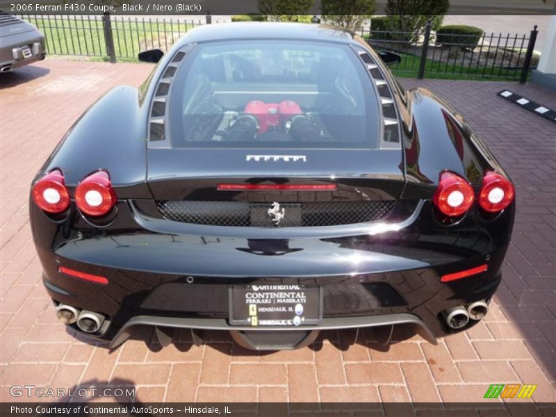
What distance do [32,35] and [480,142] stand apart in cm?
839

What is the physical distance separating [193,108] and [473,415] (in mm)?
2043

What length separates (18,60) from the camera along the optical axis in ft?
26.2

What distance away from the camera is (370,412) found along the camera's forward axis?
222 centimetres

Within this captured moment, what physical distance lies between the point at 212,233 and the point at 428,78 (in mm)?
9603

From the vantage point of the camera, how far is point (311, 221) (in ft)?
6.62

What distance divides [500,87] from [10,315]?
9580 mm

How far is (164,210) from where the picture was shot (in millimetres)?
2002

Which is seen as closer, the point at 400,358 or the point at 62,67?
the point at 400,358

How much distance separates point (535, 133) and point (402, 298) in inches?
220

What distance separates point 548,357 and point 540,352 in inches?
1.9

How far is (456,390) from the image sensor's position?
2350 mm

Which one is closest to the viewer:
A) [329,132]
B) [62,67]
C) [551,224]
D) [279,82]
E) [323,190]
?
[323,190]

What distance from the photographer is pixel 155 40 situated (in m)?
13.2

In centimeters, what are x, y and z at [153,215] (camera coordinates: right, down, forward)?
(-52, 3, 199)

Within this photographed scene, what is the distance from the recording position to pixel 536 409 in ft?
7.41

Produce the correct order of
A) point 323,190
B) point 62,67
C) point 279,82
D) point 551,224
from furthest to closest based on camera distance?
point 62,67
point 551,224
point 279,82
point 323,190

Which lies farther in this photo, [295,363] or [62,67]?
[62,67]

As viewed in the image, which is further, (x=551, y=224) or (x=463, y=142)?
(x=551, y=224)

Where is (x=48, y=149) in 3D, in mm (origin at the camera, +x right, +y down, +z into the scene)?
(-2620, -670, 5406)

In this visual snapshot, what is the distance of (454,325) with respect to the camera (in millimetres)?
2221

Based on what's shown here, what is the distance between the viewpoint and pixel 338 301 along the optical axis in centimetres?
203

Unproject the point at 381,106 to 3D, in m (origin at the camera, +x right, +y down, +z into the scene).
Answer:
(0.53, -0.52, 2.44)
